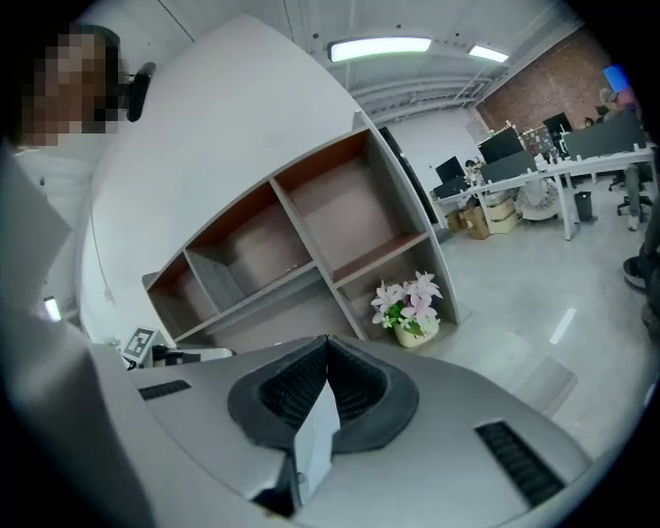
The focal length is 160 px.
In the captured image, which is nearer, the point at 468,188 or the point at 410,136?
the point at 468,188

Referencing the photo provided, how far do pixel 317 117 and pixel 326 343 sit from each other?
23.58 inches

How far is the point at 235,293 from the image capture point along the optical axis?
0.46 meters

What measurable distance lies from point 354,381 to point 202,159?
73.4 centimetres

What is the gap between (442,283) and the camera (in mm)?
353

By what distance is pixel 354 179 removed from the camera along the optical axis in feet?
1.39

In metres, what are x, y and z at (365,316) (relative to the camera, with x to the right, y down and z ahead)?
(0.118, 0.173, 0.495)

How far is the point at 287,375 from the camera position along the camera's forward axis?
0.217ft

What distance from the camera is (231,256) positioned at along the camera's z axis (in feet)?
1.55

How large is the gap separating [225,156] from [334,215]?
0.44m

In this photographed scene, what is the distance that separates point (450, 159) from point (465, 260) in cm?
188.9

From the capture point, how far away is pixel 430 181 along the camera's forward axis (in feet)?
9.83

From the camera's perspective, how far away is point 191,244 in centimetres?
34.6

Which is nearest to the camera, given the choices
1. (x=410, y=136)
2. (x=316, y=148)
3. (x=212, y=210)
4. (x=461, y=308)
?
(x=316, y=148)

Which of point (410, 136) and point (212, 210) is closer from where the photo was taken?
point (212, 210)

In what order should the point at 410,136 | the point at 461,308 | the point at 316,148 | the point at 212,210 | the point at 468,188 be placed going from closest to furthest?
the point at 316,148
the point at 461,308
the point at 212,210
the point at 468,188
the point at 410,136

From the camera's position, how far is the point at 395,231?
1.463 ft

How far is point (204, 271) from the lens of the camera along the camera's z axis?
376 mm

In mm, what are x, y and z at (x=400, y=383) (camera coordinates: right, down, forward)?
(29, 49, 52)

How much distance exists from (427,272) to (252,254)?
21.12 inches

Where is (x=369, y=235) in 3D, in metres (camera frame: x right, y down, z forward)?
(0.119, -0.085, 0.452)

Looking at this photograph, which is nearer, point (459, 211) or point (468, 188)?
point (468, 188)

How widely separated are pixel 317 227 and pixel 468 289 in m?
1.92
